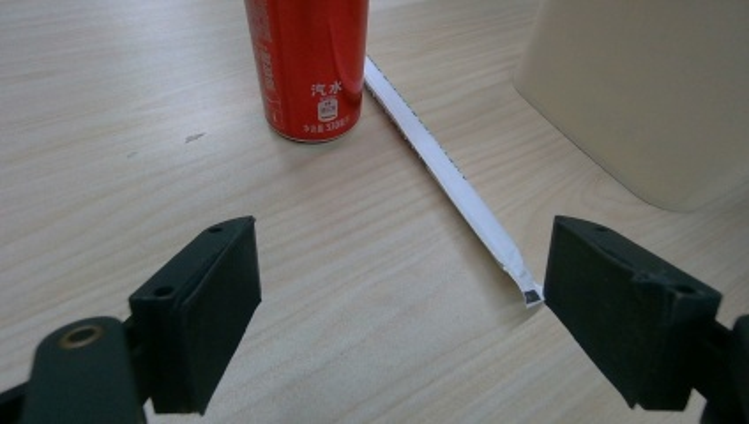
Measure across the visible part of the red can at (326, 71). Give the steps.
Physical span ≈ 5.1 cm
Edge pixels: (258, 71), (363, 71)
Span in pixels = 363 − 258 = 105 px
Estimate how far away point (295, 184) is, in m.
0.199
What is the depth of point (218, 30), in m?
0.276
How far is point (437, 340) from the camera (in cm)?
15.8
